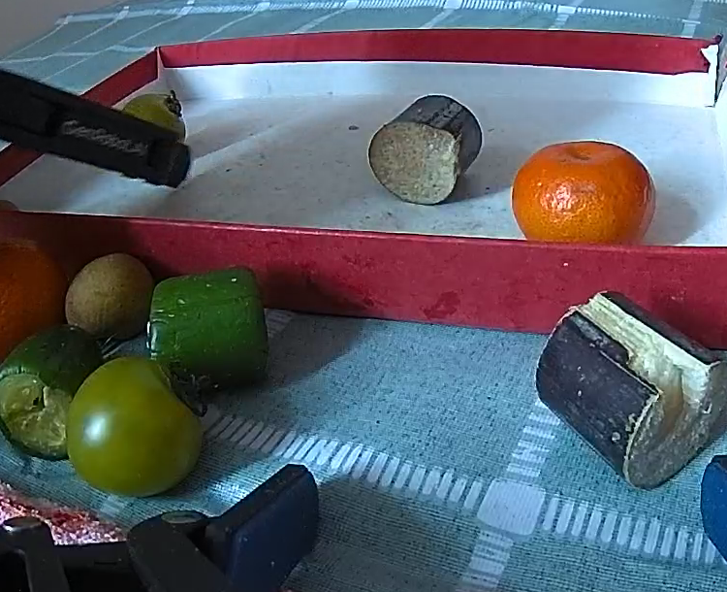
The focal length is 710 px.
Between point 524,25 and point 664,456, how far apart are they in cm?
39.2

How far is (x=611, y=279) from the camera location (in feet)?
0.592

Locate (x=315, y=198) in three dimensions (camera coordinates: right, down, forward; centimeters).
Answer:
(-1.9, -3.8, 28.4)

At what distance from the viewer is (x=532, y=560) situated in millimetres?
144

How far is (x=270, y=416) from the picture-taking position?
0.192 metres

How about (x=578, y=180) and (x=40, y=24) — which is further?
(x=40, y=24)

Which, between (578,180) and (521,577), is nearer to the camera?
(521,577)

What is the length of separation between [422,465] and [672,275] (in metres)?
0.080

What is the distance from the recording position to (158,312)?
19.1 cm

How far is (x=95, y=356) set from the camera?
196 mm

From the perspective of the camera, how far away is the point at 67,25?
2.291 ft

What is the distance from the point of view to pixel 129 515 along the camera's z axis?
167 millimetres

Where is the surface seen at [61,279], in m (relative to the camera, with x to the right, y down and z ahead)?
(-0.103, -0.006, 0.232)

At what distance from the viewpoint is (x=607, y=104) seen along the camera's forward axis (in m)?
0.324

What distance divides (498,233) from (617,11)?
326mm

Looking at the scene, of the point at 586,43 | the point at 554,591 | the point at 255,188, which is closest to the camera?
the point at 554,591

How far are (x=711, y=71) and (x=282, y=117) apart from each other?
0.693ft

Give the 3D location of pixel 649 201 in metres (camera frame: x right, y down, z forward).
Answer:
(0.087, -0.030, 0.210)

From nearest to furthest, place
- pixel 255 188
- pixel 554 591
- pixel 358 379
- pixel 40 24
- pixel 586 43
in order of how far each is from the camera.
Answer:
pixel 554 591
pixel 358 379
pixel 255 188
pixel 586 43
pixel 40 24

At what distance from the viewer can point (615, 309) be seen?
0.158 m

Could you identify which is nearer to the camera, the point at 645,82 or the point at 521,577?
the point at 521,577

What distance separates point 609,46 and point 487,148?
88mm

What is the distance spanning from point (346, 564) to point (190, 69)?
1.071 feet
